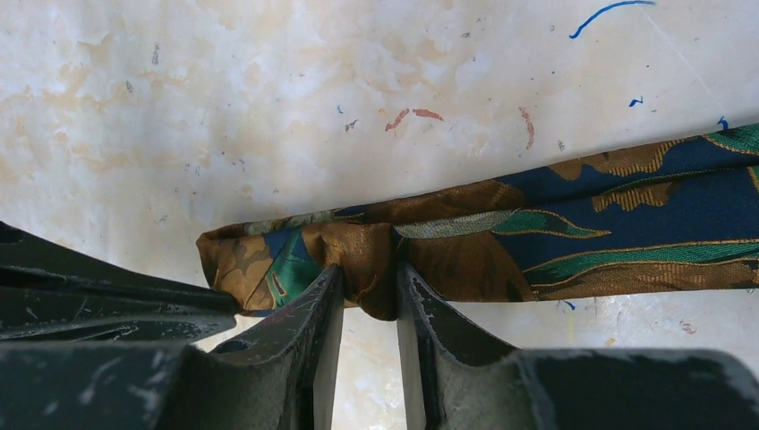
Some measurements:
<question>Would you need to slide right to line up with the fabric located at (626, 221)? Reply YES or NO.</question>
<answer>YES</answer>
